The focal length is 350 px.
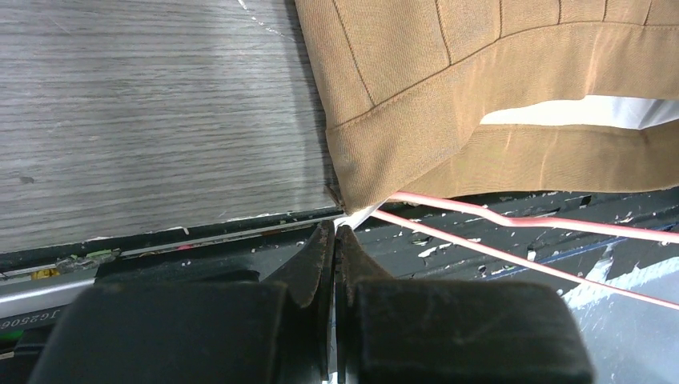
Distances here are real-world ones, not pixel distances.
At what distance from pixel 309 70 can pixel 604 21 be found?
175 millimetres

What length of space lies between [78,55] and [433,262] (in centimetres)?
20.7

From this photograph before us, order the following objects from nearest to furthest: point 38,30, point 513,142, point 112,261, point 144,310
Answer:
point 144,310
point 38,30
point 112,261
point 513,142

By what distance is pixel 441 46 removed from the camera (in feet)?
0.498

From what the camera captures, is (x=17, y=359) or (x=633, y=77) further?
(x=633, y=77)

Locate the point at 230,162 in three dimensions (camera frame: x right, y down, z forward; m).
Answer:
(-0.048, -0.014, 0.152)

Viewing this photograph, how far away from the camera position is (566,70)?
0.657 ft

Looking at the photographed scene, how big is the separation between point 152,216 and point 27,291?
5.7cm

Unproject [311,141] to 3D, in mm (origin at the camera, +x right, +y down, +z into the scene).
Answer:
(-13, -25, 163)

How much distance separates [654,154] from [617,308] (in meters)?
0.203

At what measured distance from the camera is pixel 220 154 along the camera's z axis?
149mm

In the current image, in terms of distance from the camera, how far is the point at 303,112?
0.156m

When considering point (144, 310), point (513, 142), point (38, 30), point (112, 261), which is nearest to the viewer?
point (144, 310)

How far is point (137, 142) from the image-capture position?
135mm

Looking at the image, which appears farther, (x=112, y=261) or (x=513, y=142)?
(x=513, y=142)

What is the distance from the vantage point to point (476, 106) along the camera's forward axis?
0.182m

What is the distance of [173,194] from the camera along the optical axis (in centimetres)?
14.8

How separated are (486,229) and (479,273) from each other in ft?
0.118

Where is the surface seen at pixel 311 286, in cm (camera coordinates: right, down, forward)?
(-0.6, 2.1, 7.9)

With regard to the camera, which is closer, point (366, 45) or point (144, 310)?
point (144, 310)

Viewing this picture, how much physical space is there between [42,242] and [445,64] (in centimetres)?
18.4

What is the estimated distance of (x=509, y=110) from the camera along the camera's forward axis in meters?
0.203

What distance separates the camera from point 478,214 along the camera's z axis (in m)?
0.214
